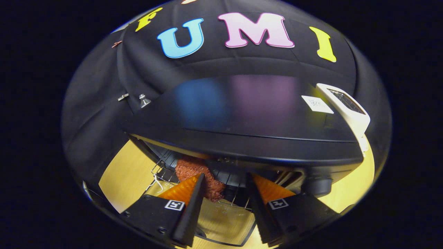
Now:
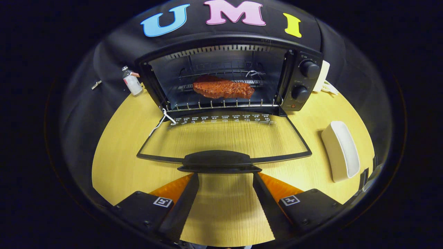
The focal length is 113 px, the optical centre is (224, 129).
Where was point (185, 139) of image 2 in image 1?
hidden
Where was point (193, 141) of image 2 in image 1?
hidden
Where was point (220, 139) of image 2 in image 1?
hidden
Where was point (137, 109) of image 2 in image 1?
hidden
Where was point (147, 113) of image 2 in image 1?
hidden
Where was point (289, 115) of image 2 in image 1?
hidden
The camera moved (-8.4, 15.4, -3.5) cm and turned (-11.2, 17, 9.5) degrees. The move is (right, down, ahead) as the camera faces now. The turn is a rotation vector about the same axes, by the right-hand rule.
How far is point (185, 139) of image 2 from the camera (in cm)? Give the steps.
Same point in image 1: hidden, so can't triangulate
Depth by eye ≈ 22.9 cm
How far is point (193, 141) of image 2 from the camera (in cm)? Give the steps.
Same point in image 1: hidden, so can't triangulate
Depth by eye ≈ 22.5 cm
